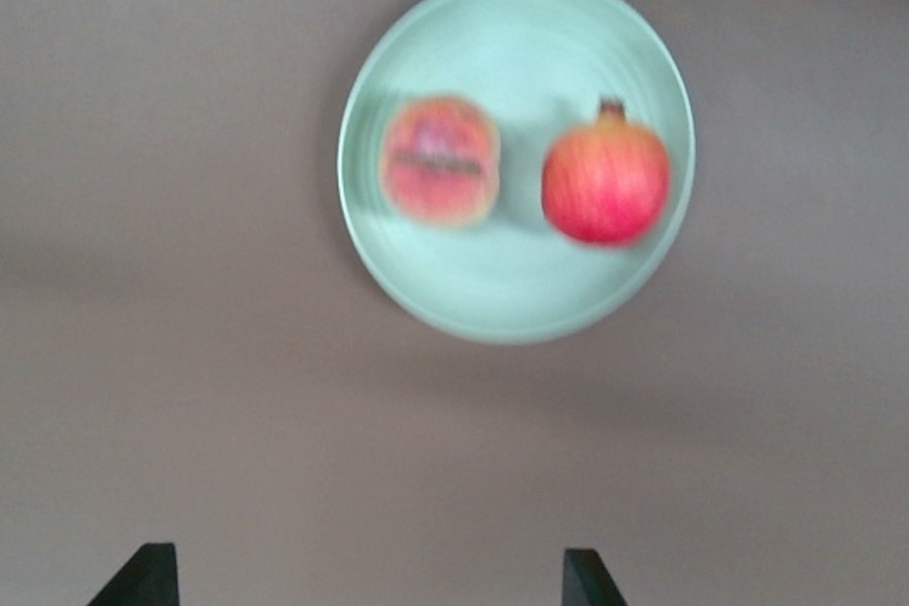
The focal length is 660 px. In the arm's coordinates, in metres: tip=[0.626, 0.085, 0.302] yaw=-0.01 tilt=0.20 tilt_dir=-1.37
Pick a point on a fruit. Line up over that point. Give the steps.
Fruit: at (608, 168)
Where the gripper would land: (379, 280)
Gap right in the image ≈ 0.132 m
Gap up in the image ≈ 0.075 m
Image right, in the arm's axes = (cos(yaw), sin(yaw)) = (cos(-0.01), sin(-0.01)) = (1.000, -0.010)
Image up, in the arm's axes = (-sin(yaw), cos(yaw)) = (0.010, 1.000)
Move = gap right * image right + gap up * image up = 0.132 * (1.000, -0.010) + 0.075 * (0.010, 1.000) = (0.133, 0.074) m
Goal = tip + move = (0.626, 0.085) + (0.133, 0.074) = (0.759, 0.159) m
Length of the move = sqrt(0.133^2 + 0.074^2) = 0.152 m
Lined up to begin with (within 0.02 m)? 0.152 >= 0.02, so no
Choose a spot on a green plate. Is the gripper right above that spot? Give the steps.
Green plate: at (534, 43)
Where the gripper would land: (379, 280)
Gap right in the image ≈ 0.100 m
Gap up in the image ≈ 0.147 m
Image right, in the arm's axes = (cos(yaw), sin(yaw)) = (cos(-0.01), sin(-0.01)) = (1.000, -0.010)
Image up, in the arm's axes = (-sin(yaw), cos(yaw)) = (0.010, 1.000)
Move = gap right * image right + gap up * image up = 0.100 * (1.000, -0.010) + 0.147 * (0.010, 1.000) = (0.101, 0.146) m
Goal = tip + move = (0.626, 0.085) + (0.101, 0.146) = (0.727, 0.231) m
Length of the move = sqrt(0.101^2 + 0.146^2) = 0.178 m
Lined up (within 0.02 m)? 0.178 >= 0.02, so no
